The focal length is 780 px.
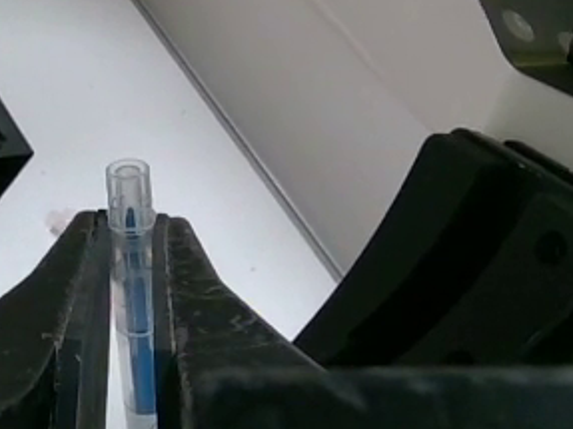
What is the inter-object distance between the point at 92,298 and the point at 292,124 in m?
0.814

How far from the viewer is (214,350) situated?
0.083 meters

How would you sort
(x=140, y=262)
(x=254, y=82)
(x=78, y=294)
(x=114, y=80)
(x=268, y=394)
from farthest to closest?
(x=254, y=82) > (x=114, y=80) > (x=140, y=262) > (x=78, y=294) > (x=268, y=394)

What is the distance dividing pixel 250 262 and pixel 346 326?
0.536m

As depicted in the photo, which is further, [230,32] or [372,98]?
[230,32]

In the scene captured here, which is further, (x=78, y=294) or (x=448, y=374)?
(x=78, y=294)

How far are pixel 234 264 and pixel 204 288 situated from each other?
61.1 centimetres

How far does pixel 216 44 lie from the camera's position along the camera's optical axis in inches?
37.22

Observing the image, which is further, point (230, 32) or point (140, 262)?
point (230, 32)

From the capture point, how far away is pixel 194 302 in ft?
0.322

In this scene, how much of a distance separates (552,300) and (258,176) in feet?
2.223

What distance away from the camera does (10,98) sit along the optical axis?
63.4cm

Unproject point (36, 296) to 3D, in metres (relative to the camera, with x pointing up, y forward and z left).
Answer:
(-0.011, 0.098, 0.032)

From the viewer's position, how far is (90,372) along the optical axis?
0.089 m

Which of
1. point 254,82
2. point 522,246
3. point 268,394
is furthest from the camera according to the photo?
point 254,82

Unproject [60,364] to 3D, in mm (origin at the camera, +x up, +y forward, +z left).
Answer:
(-15, 78, 23)

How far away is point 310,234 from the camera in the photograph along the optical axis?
2.773 feet

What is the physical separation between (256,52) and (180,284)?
33.11 inches

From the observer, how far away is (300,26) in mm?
889

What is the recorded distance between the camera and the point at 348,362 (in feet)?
0.647

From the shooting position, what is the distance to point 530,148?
209 millimetres

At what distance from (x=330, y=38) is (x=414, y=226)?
0.699 metres

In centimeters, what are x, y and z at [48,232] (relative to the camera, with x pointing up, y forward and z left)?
(-1.4, 57.3, 17.8)
